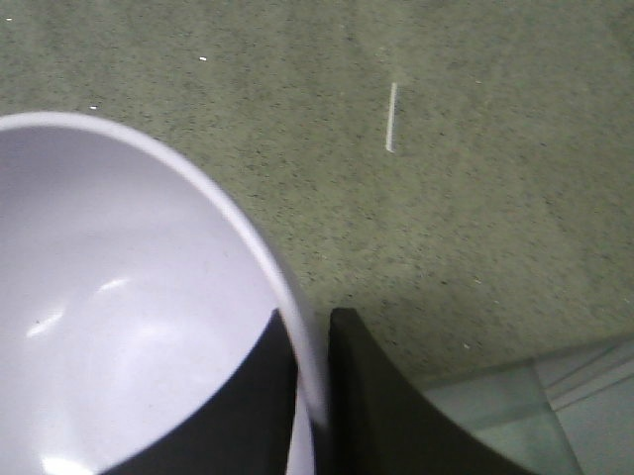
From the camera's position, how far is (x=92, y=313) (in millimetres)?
164

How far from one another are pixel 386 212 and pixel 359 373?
1.110 ft

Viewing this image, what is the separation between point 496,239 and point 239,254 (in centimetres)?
30.6

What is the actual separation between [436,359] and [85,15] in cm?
54.6

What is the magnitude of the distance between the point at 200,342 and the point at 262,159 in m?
0.318

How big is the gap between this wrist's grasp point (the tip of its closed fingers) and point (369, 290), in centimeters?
26.5

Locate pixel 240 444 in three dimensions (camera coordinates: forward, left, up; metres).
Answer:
(0.064, 0.010, -0.029)

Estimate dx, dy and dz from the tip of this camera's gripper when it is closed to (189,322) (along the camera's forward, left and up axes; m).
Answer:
(0.035, 0.040, -0.002)

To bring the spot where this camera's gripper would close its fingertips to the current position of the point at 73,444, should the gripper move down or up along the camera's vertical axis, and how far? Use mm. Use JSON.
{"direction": "down", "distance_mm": 41}

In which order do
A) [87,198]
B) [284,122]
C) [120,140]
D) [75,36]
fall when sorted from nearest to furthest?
[120,140]
[87,198]
[284,122]
[75,36]

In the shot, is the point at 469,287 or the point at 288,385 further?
the point at 469,287

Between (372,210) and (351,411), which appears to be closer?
(351,411)

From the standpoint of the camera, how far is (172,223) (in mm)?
152

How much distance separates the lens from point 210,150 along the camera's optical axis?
1.524ft

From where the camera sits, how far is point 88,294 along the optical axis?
164 mm

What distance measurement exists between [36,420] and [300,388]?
0.121 meters

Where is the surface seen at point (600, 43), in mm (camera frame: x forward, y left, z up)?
(518, -296, 187)

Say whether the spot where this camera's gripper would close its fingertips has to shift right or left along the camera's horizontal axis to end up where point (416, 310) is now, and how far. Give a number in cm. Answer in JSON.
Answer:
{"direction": "right", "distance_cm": 7.5}

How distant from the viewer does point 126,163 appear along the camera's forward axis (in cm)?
14.2

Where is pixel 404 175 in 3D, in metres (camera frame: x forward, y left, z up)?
(0.439, -0.078, 0.041)

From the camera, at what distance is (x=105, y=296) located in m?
0.164

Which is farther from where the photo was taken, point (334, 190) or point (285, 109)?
point (285, 109)

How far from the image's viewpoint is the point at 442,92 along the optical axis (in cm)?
49.1

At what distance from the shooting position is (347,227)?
41.3 centimetres

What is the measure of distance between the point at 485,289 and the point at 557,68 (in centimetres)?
26.7

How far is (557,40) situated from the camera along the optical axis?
524 millimetres

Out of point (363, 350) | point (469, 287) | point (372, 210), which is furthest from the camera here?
point (372, 210)
